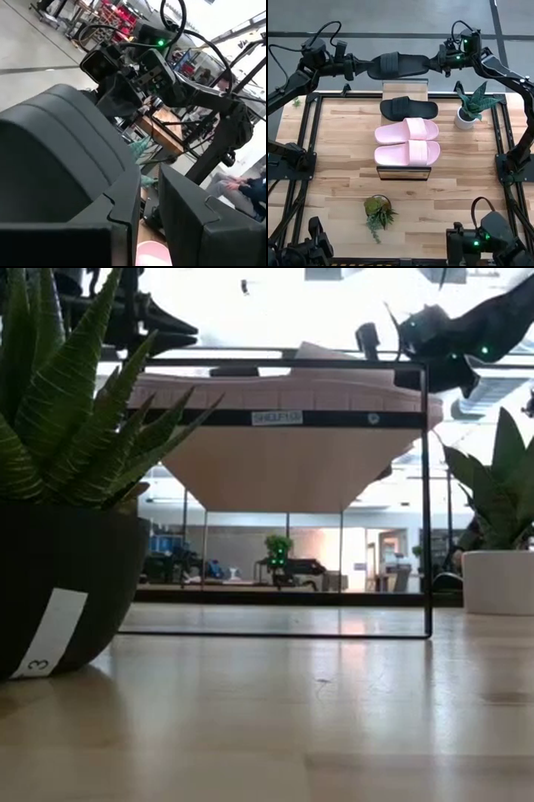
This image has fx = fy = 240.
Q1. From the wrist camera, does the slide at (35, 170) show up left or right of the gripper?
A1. left

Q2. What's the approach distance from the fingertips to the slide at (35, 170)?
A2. 2.4 cm

